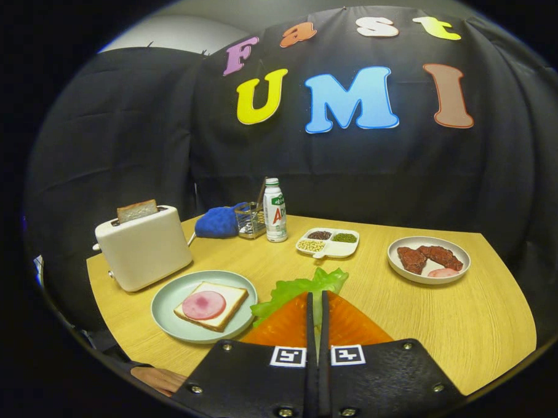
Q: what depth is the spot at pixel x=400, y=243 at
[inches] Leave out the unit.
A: 17.2
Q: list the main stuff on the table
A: Toaster, plate with bread and a pink slice, divided dish, bottle, wire basket, blue fuzzy item, bowl of food
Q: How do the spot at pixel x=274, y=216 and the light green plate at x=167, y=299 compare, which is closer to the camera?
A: light green plate at x=167, y=299
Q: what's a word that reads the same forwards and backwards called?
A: It's called a palindrome, like "level".
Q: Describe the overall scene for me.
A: A gripper is holding a green leafy piece over a light wood table set up for making a sandwich. A toaster, some dishes of food and a bottle are arranged around it. Behind the table is a black cloth backdrop with colorful letters on it.
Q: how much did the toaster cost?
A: Can't tell from the photo.
